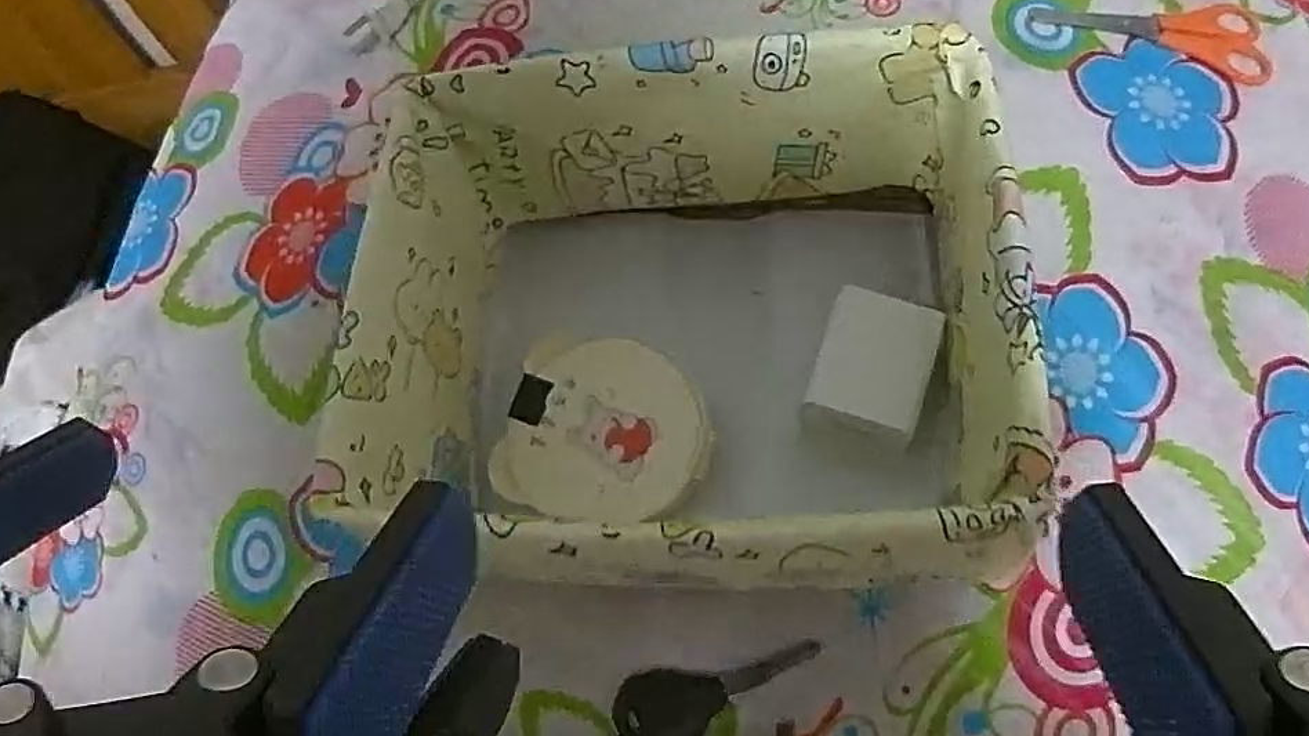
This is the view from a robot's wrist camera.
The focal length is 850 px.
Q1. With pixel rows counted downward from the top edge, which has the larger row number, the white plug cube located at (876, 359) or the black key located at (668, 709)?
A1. the black key

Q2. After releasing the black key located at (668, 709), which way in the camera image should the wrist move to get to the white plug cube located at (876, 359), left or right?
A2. right

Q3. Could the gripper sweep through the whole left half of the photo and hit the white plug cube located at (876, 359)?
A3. no

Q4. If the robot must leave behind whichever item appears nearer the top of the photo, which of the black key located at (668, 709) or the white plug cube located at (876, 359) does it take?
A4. the black key

